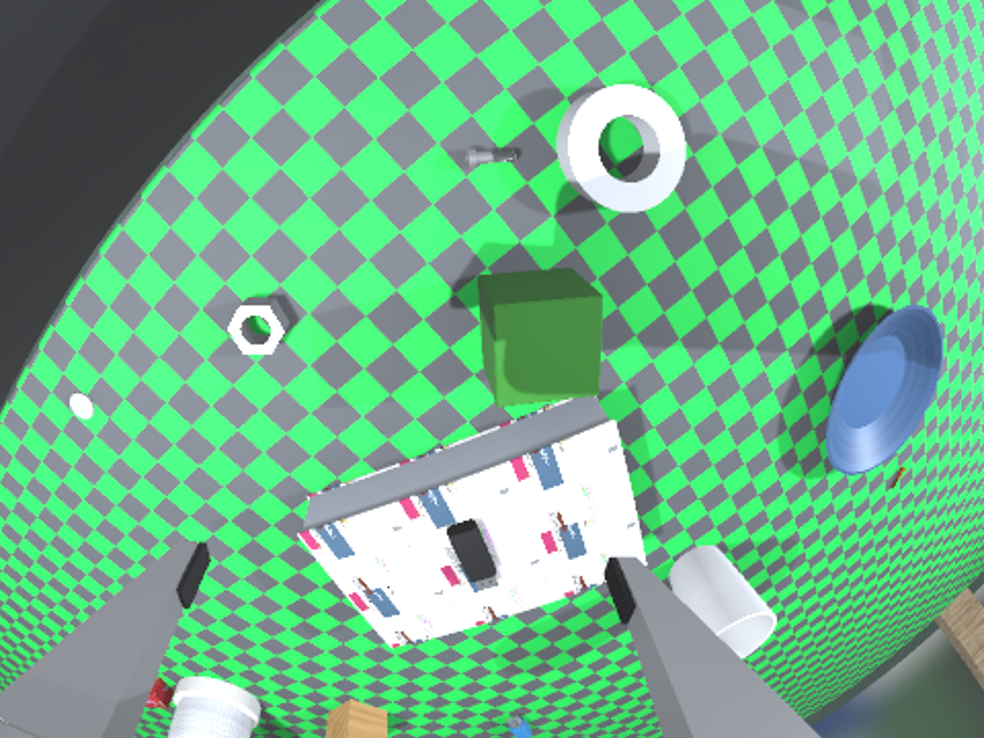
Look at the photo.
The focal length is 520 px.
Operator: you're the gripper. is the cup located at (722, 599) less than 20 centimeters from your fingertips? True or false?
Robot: false
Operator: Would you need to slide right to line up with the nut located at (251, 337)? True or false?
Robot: false
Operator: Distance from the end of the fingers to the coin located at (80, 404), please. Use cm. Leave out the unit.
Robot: 25.8
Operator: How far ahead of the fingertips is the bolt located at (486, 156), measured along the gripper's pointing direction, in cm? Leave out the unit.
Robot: 14.5
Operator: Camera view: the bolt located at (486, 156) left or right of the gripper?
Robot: right
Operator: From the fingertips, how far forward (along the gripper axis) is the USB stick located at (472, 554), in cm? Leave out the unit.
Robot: 11.4
